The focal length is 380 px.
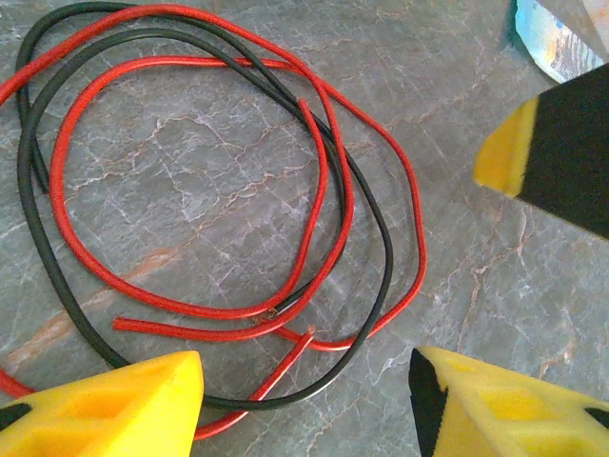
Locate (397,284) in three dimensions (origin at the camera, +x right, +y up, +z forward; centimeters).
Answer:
(4.4, -2.5, 16.8)

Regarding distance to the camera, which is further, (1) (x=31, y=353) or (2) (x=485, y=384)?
(1) (x=31, y=353)

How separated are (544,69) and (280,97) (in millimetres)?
272

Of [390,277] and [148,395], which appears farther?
[390,277]

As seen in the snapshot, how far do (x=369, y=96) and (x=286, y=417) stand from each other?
15.6 centimetres

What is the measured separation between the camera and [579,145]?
11.3 cm

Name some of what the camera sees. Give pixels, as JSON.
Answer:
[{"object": "black cable", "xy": [387, 242]}, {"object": "red cable", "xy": [89, 263]}]

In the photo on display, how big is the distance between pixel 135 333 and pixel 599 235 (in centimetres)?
14.0

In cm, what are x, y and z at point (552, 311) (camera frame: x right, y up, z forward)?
(15.0, -4.9, 22.1)

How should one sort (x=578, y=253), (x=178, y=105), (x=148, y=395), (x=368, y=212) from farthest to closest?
(x=578, y=253)
(x=368, y=212)
(x=178, y=105)
(x=148, y=395)

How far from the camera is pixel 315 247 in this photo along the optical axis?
15.3 centimetres

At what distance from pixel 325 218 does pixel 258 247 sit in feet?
0.114

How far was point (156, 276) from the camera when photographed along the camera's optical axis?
0.120 meters

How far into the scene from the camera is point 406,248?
0.584 ft

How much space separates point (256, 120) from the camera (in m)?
0.156

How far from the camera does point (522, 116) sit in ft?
0.421

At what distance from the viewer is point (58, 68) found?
12.3cm

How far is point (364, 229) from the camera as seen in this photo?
16.8cm
